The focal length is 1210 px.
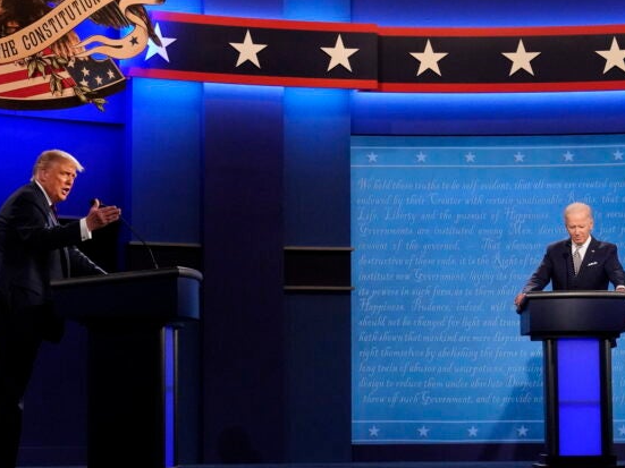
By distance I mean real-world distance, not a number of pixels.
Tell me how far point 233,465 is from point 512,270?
247cm

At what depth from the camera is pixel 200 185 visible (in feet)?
28.2

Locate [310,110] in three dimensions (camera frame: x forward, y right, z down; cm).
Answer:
(882, -2, -90)

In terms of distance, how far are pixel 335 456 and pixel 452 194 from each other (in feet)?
6.86

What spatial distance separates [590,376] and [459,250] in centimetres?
253

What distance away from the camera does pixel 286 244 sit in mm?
8702

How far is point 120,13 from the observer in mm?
8409

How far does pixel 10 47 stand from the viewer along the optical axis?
808cm

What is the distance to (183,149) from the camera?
8.58 meters

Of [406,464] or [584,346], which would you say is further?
[406,464]

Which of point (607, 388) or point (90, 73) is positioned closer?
point (607, 388)

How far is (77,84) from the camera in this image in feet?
27.4

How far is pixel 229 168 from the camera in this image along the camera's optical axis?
8.58 meters

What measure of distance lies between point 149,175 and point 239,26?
4.11 feet

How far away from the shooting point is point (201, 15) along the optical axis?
8589mm

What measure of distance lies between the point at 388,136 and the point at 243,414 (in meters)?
2.31

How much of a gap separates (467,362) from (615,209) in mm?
1553

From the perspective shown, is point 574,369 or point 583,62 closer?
point 574,369

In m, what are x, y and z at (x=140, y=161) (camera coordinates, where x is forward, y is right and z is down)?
(8.44, -1.21, -0.51)

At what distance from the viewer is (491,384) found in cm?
879

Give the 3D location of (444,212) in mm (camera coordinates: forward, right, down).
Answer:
(8912, 969, -159)
